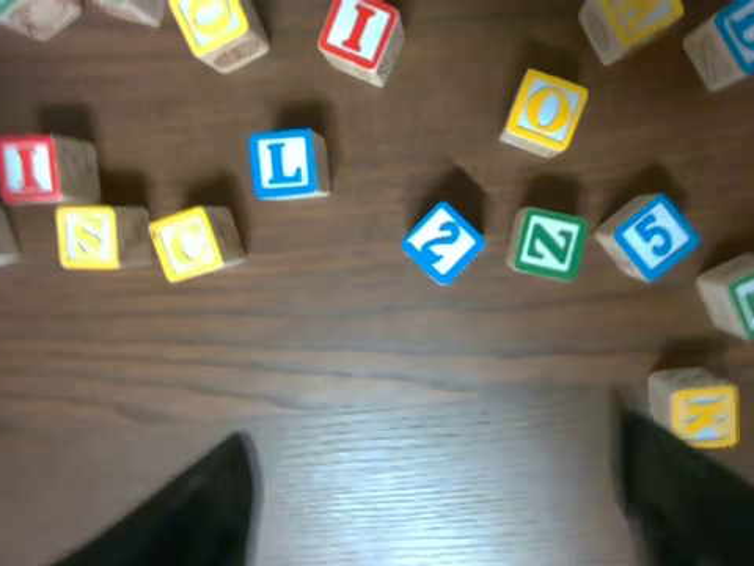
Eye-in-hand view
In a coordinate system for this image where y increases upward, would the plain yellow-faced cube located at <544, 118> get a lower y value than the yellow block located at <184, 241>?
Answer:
no
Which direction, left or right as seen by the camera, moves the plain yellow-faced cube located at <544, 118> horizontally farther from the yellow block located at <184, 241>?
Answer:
right
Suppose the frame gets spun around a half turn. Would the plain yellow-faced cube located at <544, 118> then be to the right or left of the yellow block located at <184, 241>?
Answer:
left
